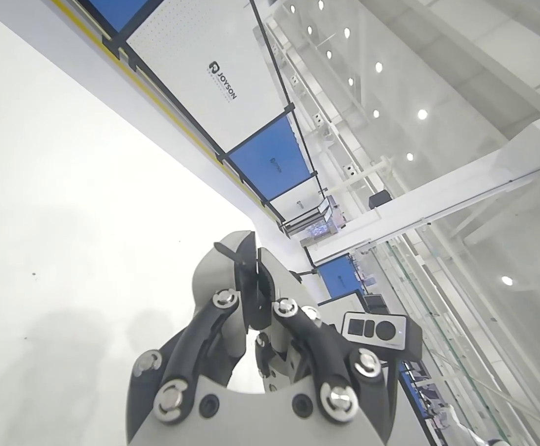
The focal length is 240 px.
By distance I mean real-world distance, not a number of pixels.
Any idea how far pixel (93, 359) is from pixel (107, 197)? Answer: They're about 0.6 ft apart.
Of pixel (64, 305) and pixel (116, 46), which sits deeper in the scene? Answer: Farther: pixel (116, 46)
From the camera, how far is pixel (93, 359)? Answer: Close to 0.5 ft.
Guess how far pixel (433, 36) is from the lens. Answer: 12.4 ft or so.
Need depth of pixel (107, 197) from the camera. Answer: I'd estimate 0.9 ft.
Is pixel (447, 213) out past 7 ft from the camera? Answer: Yes.
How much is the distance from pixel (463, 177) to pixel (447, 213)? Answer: Close to 1.9 ft.
